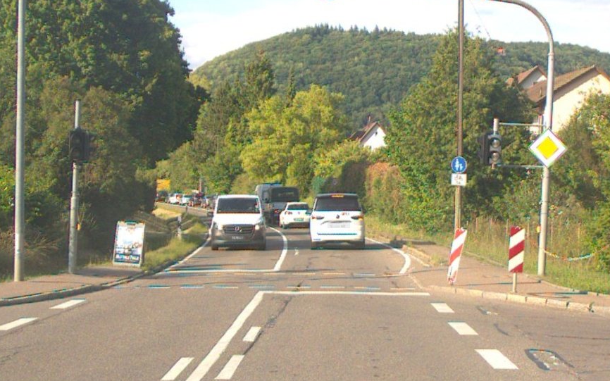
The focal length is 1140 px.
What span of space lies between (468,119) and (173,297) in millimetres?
28169

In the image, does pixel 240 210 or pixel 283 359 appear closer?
pixel 283 359

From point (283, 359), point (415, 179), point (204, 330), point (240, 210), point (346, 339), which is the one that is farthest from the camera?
point (415, 179)

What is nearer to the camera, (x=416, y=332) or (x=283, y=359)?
(x=283, y=359)

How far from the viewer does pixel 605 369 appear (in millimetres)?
10941

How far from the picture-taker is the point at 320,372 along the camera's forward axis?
10542mm

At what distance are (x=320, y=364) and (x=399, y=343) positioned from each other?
2.07m

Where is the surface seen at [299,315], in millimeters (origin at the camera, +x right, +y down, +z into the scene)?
(-87, 1709, 16352)

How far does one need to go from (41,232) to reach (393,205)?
32.3 m

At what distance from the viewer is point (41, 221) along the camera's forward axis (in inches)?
1320

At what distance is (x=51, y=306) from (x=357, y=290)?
572 centimetres

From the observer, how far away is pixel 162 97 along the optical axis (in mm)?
65433

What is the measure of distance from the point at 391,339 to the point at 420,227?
124 feet

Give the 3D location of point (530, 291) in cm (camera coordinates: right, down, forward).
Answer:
(399, 170, 1999)

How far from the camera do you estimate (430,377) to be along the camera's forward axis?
402 inches

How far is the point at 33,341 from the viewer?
13449mm

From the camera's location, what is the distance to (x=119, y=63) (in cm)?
6254

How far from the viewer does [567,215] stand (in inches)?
1381

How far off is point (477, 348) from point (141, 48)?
5373 centimetres

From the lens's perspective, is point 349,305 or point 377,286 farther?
point 377,286

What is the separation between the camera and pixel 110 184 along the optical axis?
40.7m

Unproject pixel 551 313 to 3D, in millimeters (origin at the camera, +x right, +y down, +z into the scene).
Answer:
(3785, 1790, 17339)

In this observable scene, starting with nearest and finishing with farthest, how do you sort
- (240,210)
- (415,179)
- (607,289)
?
(607,289)
(240,210)
(415,179)
